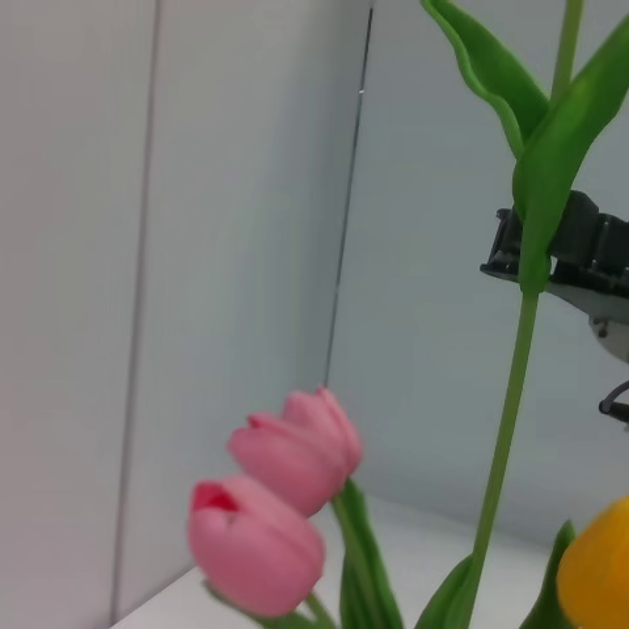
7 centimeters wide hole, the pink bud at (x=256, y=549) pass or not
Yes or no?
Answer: Yes
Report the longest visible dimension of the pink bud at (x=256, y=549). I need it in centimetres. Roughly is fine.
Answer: 4 centimeters
